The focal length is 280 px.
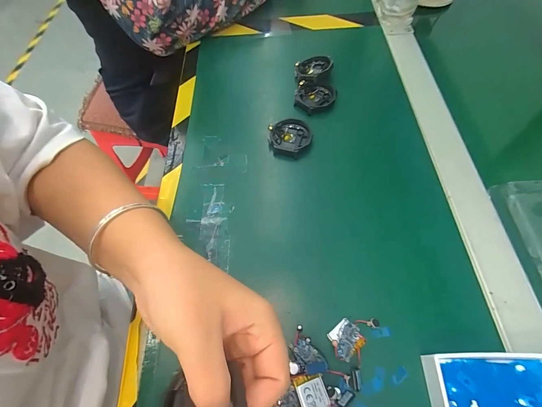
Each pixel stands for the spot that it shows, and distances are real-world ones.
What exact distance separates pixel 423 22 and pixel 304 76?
28.9 cm

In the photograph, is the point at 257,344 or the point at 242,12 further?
the point at 242,12

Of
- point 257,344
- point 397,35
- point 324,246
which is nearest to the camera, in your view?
point 257,344

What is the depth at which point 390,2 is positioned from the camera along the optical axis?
0.41m

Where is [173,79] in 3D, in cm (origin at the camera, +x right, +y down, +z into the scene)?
(-19.5, -24.7, 56.5)

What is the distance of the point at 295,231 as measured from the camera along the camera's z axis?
63.2cm

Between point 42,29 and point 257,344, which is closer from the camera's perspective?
point 257,344

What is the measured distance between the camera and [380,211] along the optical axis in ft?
1.84

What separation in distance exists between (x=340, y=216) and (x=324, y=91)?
0.30 meters

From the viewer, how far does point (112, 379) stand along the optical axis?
27.5 cm

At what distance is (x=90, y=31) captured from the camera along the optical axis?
0.54m

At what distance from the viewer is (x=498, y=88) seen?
2.062ft

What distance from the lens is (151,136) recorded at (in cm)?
68.6

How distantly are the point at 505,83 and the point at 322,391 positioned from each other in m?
0.76

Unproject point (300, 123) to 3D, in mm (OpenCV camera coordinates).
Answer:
(35, -96, 339)

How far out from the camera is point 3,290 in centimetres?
17.0

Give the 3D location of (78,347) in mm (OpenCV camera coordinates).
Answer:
(-179, 134, 264)

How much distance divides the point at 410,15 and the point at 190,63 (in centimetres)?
34.0

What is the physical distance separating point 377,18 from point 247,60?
214 mm

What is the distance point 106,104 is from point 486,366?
0.94 metres

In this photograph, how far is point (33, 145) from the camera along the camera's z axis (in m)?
0.23

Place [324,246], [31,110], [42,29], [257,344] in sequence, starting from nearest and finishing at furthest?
[257,344] < [31,110] < [324,246] < [42,29]

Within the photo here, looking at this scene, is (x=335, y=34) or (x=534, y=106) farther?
(x=534, y=106)
